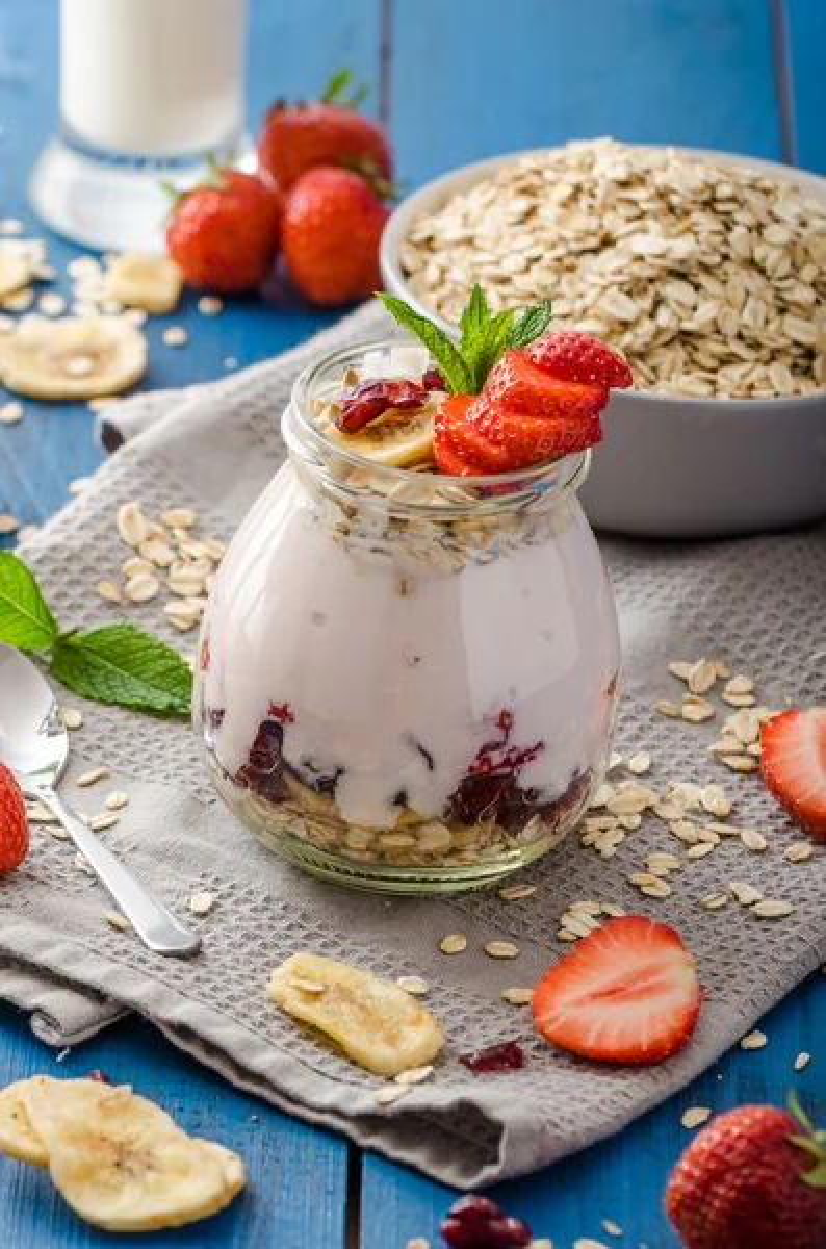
**How far is the mint sprig at 473,338 to the halved strawberry at 621,993 (centimeters)? Digits only.**
12.7

**What depth would a depth sensor at the camera report for the halved strawberry at 621,993 (centimeters)? Digits only.**
59.2

**Which is closer: the mint sprig at 473,338, the whole strawberry at 333,236?**
mint sprig

**The glass jar at 408,665 and the spot at 65,271: distance (centimeters)? Digits only.**
29.9

**If I'm looking through this camera, how far away is the glass jar (centimeters)? Digits only.**
58.3

**In this picture, how far from the camera is the spot at 816,369 (centimeters)? Digits only.**
72.2

**Does the spot at 319,434 sit beyond the 20 cm mark from the camera? Answer yes or no.**
yes

